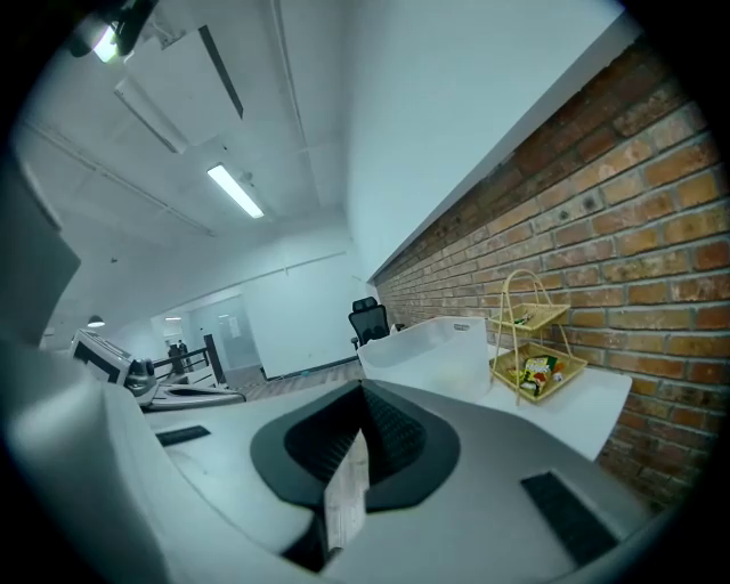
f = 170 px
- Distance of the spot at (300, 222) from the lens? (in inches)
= 119.6
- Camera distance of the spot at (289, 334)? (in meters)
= 2.873
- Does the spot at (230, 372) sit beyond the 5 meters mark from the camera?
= No
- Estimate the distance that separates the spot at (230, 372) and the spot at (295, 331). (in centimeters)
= 198.8
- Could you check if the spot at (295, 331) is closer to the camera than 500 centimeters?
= Yes
